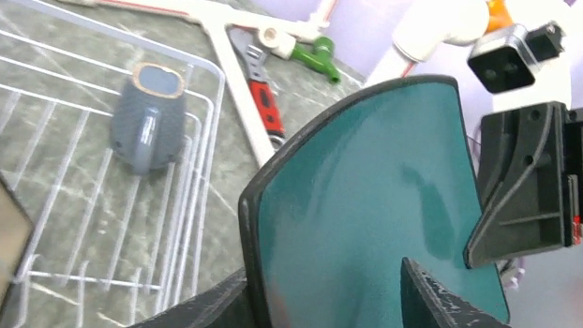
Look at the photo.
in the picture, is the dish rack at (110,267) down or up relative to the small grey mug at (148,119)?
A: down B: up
A
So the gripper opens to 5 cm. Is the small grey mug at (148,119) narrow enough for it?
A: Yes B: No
B
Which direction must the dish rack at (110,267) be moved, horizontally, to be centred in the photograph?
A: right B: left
A
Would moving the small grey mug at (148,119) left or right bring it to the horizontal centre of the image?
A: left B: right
B
